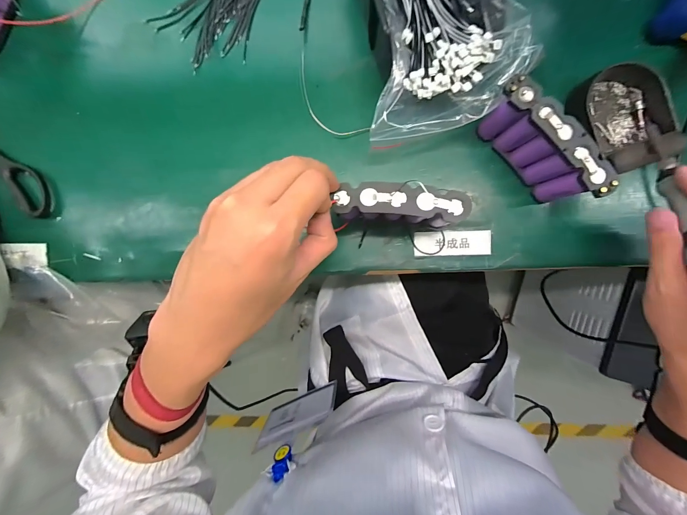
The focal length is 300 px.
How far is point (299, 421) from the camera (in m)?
0.348
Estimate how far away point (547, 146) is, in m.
0.258
